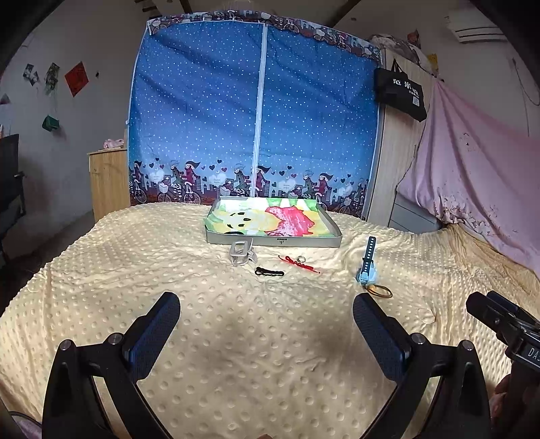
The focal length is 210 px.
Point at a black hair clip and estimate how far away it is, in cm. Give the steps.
Pixel: (270, 272)
Edges: (255, 270), (283, 276)
Span in the image = sqrt((283 - 255)^2 + (276 - 270)^2) = 29 px
Actual span ≈ 5.7 cm
Depth = focal length * actual span / span in the image = 210 * 5.7 / 29 = 41.3 cm
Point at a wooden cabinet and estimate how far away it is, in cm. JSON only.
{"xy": [108, 182], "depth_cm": 116.5}
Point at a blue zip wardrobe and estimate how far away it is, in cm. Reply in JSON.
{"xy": [256, 118], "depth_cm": 98.9}
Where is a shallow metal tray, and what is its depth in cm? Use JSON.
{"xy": [273, 241], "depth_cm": 50.3}
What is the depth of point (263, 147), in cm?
104.9
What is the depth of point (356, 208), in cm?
129.2
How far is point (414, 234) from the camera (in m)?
0.72
